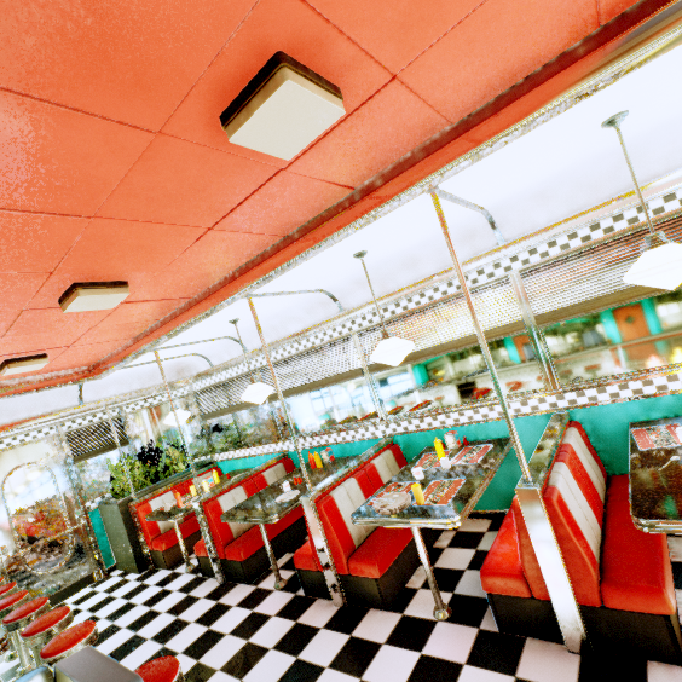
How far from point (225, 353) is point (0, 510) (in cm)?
396

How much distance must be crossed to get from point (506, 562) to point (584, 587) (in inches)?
20.2

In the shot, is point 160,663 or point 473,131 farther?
point 160,663

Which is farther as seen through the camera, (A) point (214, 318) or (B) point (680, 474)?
(A) point (214, 318)

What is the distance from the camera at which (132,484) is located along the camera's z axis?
21.4 feet

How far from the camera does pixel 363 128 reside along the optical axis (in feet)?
6.11

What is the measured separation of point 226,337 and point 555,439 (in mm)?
4523

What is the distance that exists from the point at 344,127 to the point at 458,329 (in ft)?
9.36

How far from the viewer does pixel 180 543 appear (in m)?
5.45

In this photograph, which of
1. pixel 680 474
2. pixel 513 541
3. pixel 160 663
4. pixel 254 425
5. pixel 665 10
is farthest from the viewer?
pixel 254 425

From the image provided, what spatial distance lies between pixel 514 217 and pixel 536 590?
300cm

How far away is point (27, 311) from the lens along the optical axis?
105 inches

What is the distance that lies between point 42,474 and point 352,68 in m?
7.36

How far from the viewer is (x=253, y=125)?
4.71ft

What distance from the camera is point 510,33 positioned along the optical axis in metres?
1.57

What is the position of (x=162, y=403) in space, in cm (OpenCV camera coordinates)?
(-355, 125, 755)

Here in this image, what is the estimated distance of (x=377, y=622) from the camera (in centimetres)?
321

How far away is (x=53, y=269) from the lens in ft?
7.22

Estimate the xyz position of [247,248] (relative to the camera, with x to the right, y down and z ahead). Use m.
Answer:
(-0.70, -0.68, 2.89)

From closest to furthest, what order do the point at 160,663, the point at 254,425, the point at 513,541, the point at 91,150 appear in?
the point at 91,150 < the point at 160,663 < the point at 513,541 < the point at 254,425

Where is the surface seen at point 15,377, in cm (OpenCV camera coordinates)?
(-391, 45, 453)

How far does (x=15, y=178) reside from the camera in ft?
4.68

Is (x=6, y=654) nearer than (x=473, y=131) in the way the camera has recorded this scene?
No
